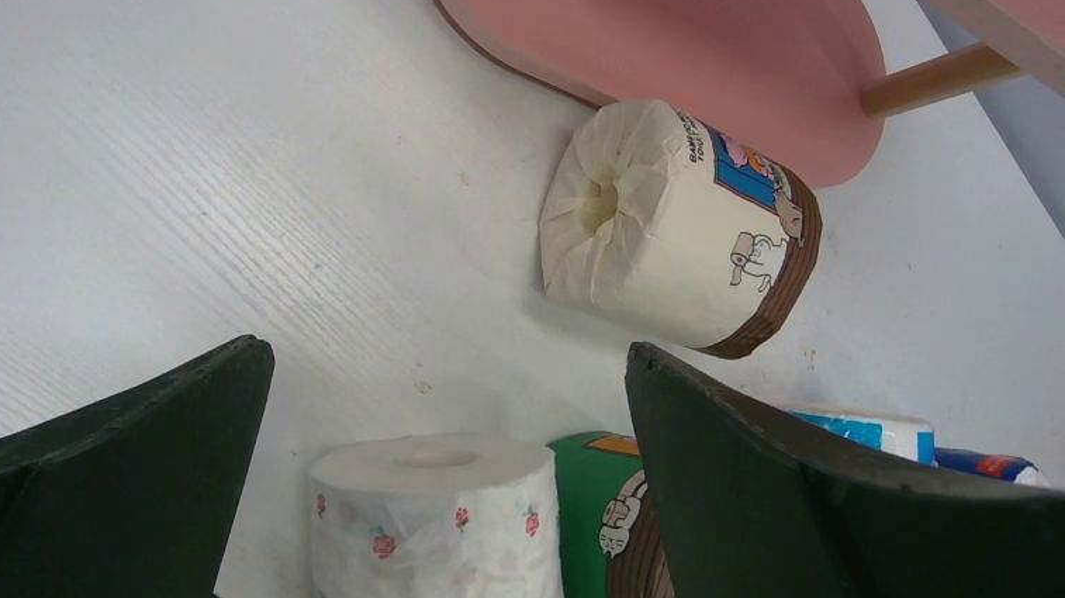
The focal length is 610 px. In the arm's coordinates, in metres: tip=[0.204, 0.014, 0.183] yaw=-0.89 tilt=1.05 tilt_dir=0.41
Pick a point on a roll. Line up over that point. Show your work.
Roll: at (436, 508)
Spot straight below the gripper: (310, 344)
Gap right in the image: about 0.029 m
Gap up in the image: about -0.060 m
Image right, in the arm's axes = (cos(yaw), sin(yaw)) = (cos(-0.89), sin(-0.89)) = (0.629, -0.777)
Image up, in the arm's axes = (-sin(yaw), cos(yaw)) = (0.777, 0.629)
Move = gap right * image right + gap up * image up = 0.029 * (0.629, -0.777) + (-0.060) * (0.777, 0.629) = (-0.028, -0.060) m
Goal = tip + move = (0.204, 0.014) + (-0.028, -0.060) = (0.176, -0.046) m
Distance to move = sqrt((-0.028)^2 + (-0.060)^2) = 0.066 m
Lined up before the move (within 0.02 m)? 0.066 >= 0.02, so no
